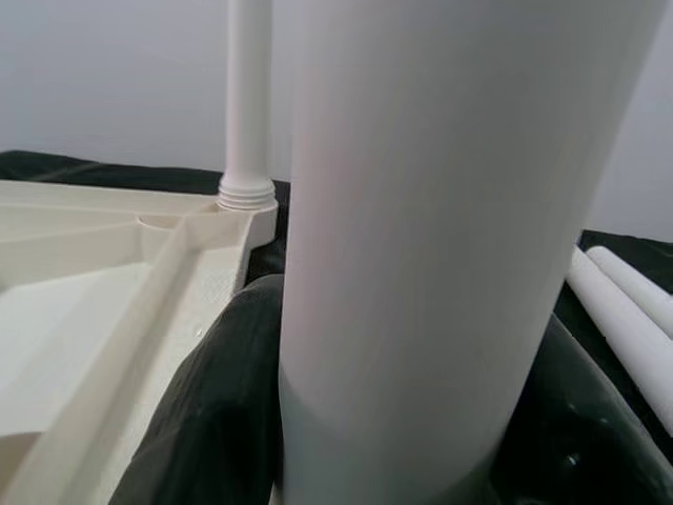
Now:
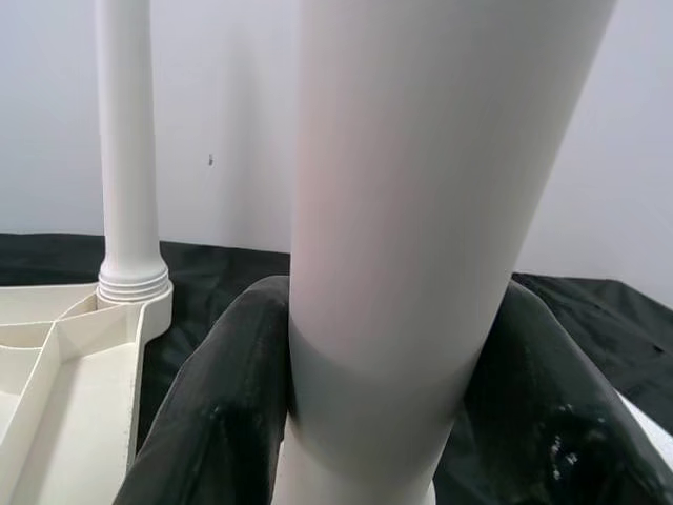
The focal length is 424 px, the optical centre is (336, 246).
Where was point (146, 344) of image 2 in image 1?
[252, 250]
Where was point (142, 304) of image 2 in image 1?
[250, 213]
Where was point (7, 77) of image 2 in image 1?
[162, 32]
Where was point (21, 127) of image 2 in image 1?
[169, 74]
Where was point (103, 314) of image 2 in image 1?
[220, 217]
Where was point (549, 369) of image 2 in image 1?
on the gripper
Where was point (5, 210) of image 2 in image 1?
[154, 143]
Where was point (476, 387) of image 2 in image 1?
on the gripper
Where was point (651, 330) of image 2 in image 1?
out of view
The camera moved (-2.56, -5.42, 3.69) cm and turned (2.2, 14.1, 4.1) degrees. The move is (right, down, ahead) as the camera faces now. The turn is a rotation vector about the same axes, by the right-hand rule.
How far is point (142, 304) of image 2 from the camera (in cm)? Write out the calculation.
Match in image 1: (250, 213)
Lens distortion: small
Without the rotation = (250, 213) rotated by (-2.2, -14.1, -4.1) degrees = (132, 238)
Disparity in y = 238 - 304 = -66 px
Pixels from centre = 238 - 246 = -8 px
Depth = (focal length · move down - pixels from centre · move ahead) / disparity = (424 · (-5.42) - (-8) · 3.69) / (-66) = (-2298.08 - (-29.52)) / (-66) = -2268.56 / (-66) = 34.4 cm
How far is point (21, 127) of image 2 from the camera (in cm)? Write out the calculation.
Match in image 1: (169, 74)
Lens distortion: small
Without the rotation = (169, 74) rotated by (-2.2, -14.1, -4.1) degrees = (23, 87)
Disparity in y = 87 - 127 = -40 px
Pixels from centre = 87 - 246 = -159 px
Depth = (focal length · move down - pixels from centre · move ahead) / disparity = (424 · (-5.42) - (-159) · 3.69) / (-40) = (-2298.08 - (-586.71)) / (-40) = -1711.37 / (-40) = 42.8 cm
